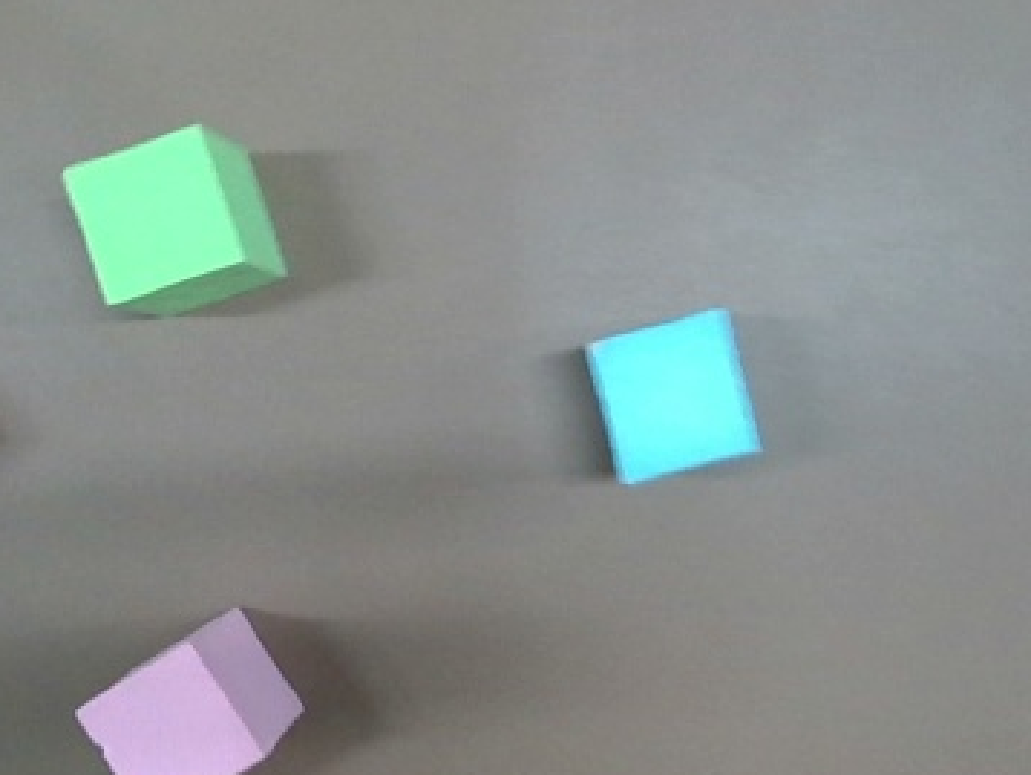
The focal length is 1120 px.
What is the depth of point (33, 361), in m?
0.52
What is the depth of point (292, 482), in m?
0.53
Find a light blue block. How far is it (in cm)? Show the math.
Pixel: (669, 378)
Edge pixels: (656, 326), (691, 469)
Size in the image = √((691 - 656)² + (469 - 326)²) = 147 px
True size ≈ 6.1 cm
Distance from the camera = focal length × true size / size in the image = 1120 × 6.1 / 147 = 46.5 cm
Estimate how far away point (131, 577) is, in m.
0.53
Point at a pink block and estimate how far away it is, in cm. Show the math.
Pixel: (203, 710)
Edge pixels: (113, 769), (275, 665)
Size in the image = √((275 - 113)² + (769 - 665)²) = 193 px
True size ≈ 8.0 cm
Distance from the camera = focal length × true size / size in the image = 1120 × 8.0 / 193 = 46.4 cm
